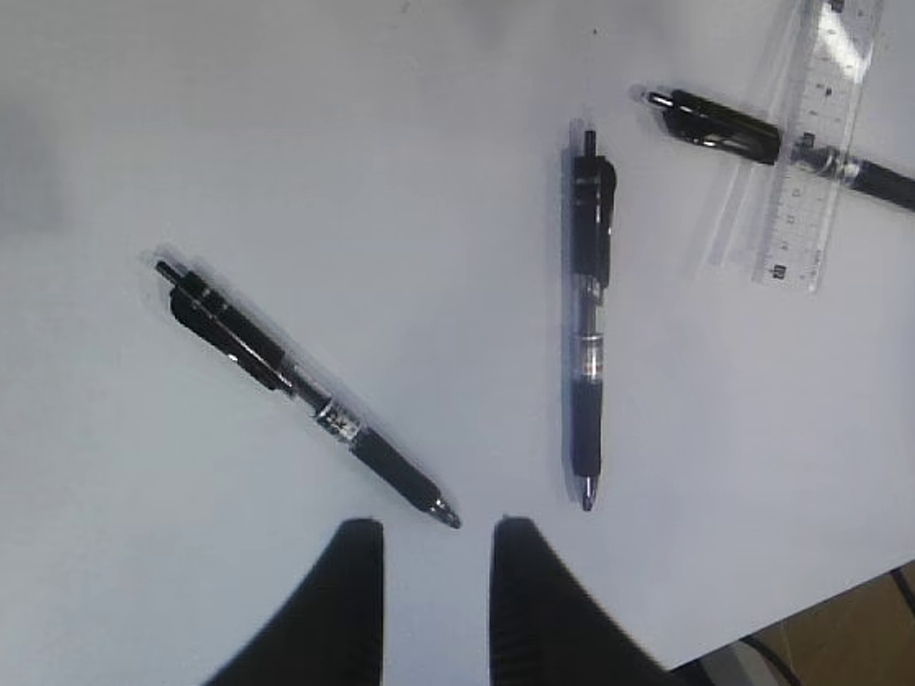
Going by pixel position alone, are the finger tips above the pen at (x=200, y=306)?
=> No.
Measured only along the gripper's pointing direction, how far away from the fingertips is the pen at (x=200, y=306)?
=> Something like 16.0 centimeters.
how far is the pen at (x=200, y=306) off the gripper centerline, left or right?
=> Approximately 7.9 centimeters left.
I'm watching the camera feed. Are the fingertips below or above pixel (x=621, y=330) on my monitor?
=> In the image, the fingertips are below pixel (x=621, y=330).
